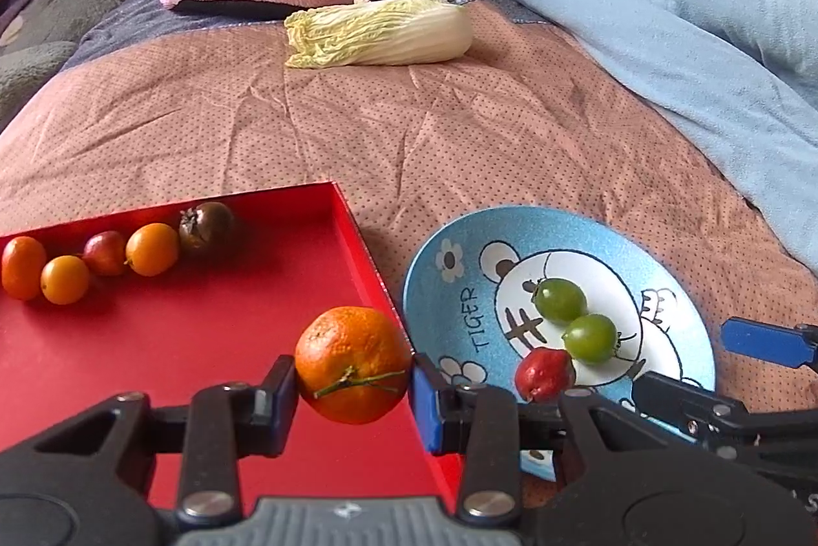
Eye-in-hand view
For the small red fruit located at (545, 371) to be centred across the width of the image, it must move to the left.
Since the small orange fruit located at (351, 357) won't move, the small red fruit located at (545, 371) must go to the left in the image to meet it.
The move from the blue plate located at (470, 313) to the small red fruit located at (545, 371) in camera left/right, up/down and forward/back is 1.0 in to the right, 0.9 in down and 2.4 in back.
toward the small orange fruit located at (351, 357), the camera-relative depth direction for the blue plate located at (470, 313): closer
